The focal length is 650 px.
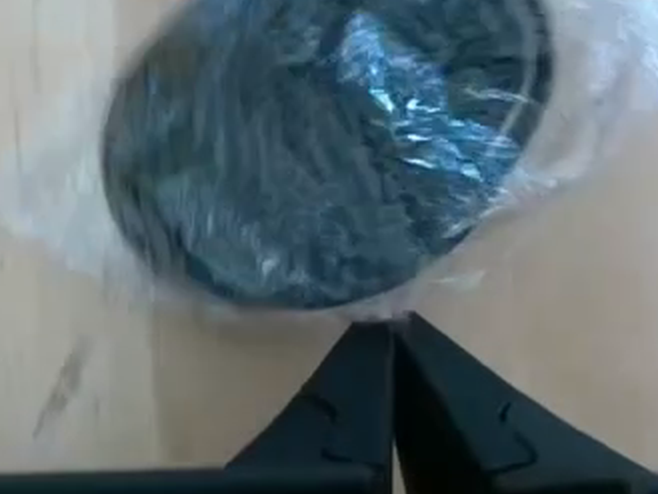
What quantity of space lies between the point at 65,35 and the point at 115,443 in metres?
0.079

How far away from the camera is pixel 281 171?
0.404 ft

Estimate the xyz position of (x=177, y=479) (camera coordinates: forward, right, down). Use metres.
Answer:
(0.037, -0.009, 0.013)

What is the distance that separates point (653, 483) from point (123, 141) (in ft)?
0.354

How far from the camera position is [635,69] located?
15.2cm

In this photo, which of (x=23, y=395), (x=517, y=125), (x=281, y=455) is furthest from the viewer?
(x=517, y=125)

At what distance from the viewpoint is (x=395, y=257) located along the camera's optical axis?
0.404 ft

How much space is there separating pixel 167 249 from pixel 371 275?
0.038 m

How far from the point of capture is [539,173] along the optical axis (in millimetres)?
139

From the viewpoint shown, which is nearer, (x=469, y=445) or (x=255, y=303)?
(x=469, y=445)

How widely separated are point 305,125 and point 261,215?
0.020m

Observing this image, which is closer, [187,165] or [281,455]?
[281,455]

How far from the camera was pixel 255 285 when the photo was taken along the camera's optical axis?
0.388 ft

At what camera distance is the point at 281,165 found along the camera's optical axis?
0.124 m

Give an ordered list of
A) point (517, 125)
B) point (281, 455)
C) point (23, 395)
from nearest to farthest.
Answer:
point (281, 455) → point (23, 395) → point (517, 125)

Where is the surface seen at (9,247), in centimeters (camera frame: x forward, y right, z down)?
(11.4, -5.7, 0.0)

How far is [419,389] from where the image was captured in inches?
3.27

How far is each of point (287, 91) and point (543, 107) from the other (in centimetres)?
5.6

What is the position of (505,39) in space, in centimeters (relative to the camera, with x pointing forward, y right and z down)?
(13.7, 3.8, -4.5)

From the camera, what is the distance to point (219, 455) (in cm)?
11.3

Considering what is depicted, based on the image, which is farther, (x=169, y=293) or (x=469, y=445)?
(x=169, y=293)

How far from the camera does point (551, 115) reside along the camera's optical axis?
14.2 centimetres

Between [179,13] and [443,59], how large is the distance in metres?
0.055
